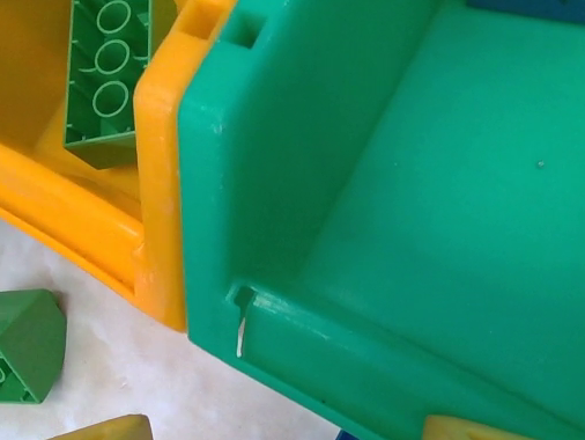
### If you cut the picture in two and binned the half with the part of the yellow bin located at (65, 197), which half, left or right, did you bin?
left

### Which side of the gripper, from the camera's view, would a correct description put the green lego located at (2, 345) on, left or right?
left

